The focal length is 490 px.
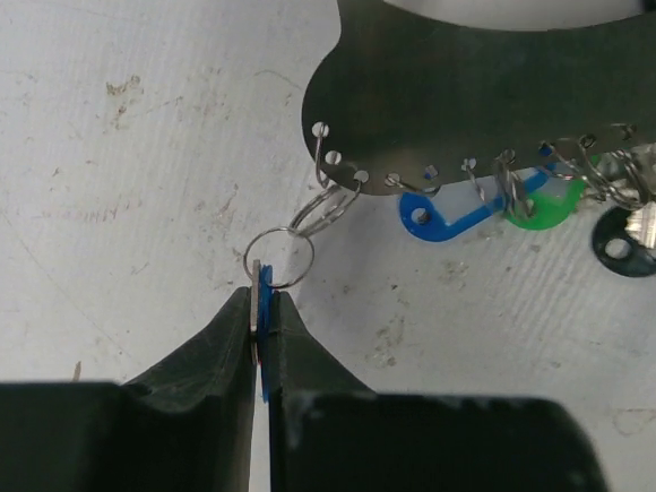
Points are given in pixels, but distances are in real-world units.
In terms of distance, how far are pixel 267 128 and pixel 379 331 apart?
0.08 metres

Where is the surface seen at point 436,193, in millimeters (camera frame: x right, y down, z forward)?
(34, -17, 161)

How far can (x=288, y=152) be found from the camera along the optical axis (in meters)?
0.17

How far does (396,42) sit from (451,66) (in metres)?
0.02

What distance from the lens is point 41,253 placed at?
0.659 feet

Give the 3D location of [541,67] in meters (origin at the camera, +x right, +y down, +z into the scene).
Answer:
(0.056, -0.047, 0.134)

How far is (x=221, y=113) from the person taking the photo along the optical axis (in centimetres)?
17.1

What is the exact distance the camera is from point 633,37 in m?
0.13

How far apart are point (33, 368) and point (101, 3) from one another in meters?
0.16

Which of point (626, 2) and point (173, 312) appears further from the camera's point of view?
point (173, 312)

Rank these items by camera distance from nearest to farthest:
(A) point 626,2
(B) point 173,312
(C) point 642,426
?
1. (A) point 626,2
2. (C) point 642,426
3. (B) point 173,312

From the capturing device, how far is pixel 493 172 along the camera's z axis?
145 mm

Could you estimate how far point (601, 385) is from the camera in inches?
6.49

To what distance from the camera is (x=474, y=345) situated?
0.17 meters

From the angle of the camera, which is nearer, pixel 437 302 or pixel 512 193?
pixel 512 193

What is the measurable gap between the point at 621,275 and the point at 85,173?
19.3 centimetres

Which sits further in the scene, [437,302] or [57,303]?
[57,303]

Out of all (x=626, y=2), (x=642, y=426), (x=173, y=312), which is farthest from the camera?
(x=173, y=312)

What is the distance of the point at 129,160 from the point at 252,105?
55 millimetres

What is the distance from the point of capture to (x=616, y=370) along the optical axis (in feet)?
0.53

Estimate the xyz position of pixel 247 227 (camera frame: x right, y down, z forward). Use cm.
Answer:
(-3.0, -0.7, 17.8)

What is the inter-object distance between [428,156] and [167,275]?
0.358ft

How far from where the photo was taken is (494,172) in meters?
0.14
